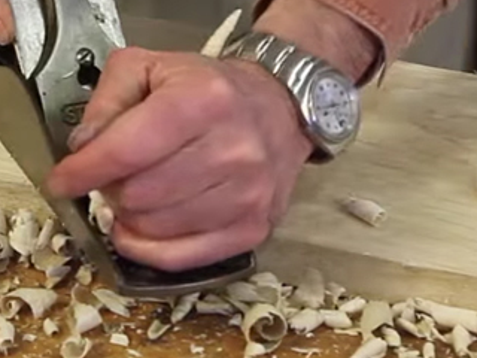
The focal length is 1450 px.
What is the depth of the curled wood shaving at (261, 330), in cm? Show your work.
Edge pixels: (267, 303), (267, 351)
True size ≈ 2.7 cm
Size in the image = 351 - 303 = 48 px
Depth = focal length * true size / size in the image = 1450 * 2.7 / 48 = 81.6 cm
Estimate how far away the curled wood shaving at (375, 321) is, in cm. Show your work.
Edge pixels: (367, 302), (367, 338)
True size ≈ 2.1 cm
Size in the image = 338 - 302 = 36 px
Depth = focal length * true size / size in the image = 1450 * 2.1 / 36 = 84.6 cm
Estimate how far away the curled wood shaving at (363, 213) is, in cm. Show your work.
Edge pixels: (342, 198), (384, 220)
True size ≈ 2.9 cm
Size in the image = sqrt((384 - 342)^2 + (220 - 198)^2) = 47 px
Depth = focal length * true size / size in the image = 1450 * 2.9 / 47 = 89.5 cm
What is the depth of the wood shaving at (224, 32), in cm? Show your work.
Edge pixels: (238, 8), (207, 56)
True size ≈ 4.0 cm
Size in the image = sqrt((238 - 207)^2 + (56 - 8)^2) = 57 px
Depth = focal length * true size / size in the image = 1450 * 4.0 / 57 = 101.8 cm
